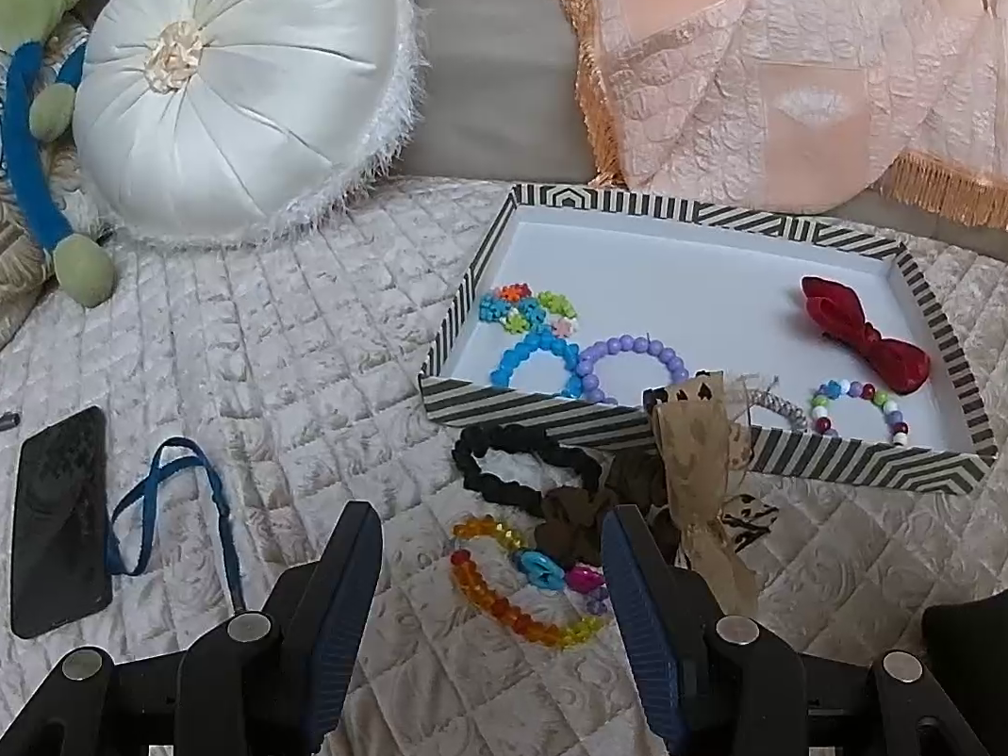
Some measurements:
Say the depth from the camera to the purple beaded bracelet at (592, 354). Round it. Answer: 34 cm
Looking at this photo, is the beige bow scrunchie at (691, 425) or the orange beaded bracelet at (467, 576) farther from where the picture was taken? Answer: the orange beaded bracelet
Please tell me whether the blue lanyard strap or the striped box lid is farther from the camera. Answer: the striped box lid
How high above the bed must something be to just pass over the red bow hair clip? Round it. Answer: 3 cm
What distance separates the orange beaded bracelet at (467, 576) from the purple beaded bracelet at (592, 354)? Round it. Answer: 15 cm
